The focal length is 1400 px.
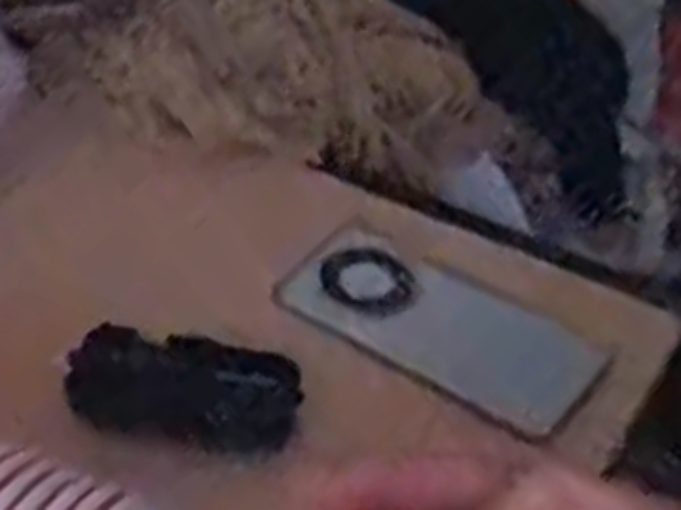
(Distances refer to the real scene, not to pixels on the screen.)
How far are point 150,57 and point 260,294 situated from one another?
0.585 feet

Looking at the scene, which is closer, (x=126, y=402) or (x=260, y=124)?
(x=126, y=402)

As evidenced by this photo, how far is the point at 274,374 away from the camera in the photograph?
65.6 centimetres

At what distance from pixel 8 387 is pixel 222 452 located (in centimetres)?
11.8

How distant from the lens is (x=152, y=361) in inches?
25.59

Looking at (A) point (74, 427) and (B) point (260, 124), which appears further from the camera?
(B) point (260, 124)

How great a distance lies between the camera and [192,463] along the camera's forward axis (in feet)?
2.084

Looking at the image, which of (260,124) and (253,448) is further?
(260,124)

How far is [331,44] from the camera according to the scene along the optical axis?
84.6cm

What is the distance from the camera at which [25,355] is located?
2.231 feet

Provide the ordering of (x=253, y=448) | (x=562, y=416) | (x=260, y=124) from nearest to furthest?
(x=253, y=448) → (x=562, y=416) → (x=260, y=124)

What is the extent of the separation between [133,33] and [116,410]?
27.4 centimetres

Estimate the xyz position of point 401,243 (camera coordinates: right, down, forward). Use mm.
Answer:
(32, -6, 762)

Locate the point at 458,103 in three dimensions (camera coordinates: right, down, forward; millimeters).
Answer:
(70, -92, 855)

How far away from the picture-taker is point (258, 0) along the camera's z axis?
84.1 cm

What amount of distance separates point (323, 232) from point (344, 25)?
15.5 cm

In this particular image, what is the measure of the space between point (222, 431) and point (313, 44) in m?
0.293

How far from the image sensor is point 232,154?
31.35 inches

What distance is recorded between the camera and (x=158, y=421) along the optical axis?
2.112 ft

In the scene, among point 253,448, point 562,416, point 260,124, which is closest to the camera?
point 253,448

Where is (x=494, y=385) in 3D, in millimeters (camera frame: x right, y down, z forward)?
(76, 66, 709)

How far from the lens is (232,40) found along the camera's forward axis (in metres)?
0.836

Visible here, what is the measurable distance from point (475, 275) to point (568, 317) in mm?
52
